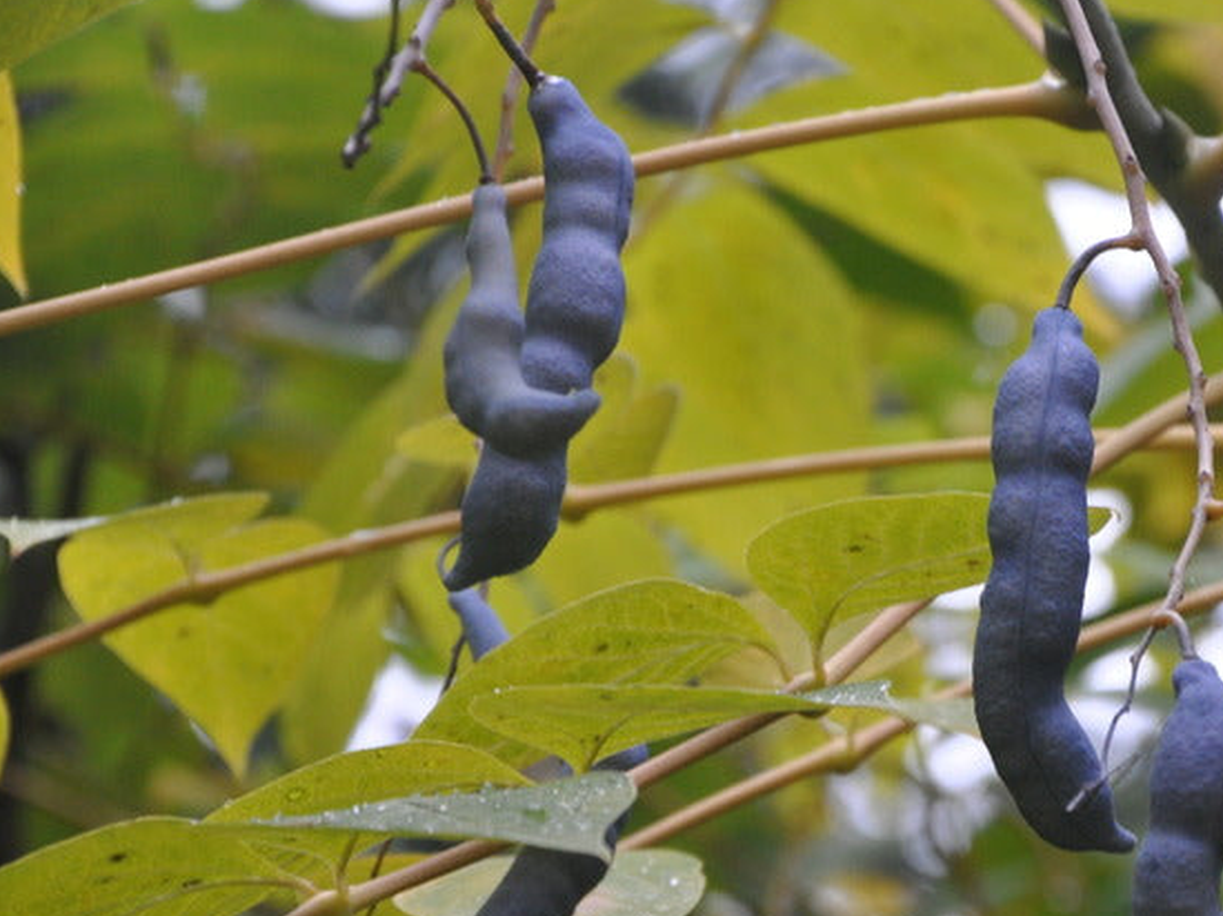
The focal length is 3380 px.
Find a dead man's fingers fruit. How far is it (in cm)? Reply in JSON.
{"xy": [1039, 594], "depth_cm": 55.8}
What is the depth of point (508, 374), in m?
0.60
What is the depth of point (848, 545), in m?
0.63
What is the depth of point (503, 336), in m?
0.60
